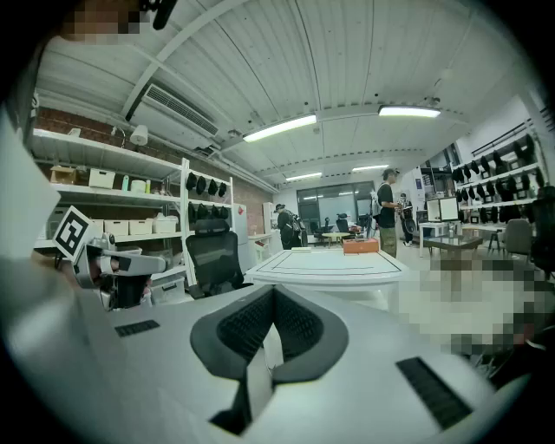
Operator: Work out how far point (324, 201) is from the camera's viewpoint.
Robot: roughly 5.22 metres
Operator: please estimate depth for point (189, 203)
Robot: roughly 1.54 metres
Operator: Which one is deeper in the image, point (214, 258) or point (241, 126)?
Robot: point (241, 126)
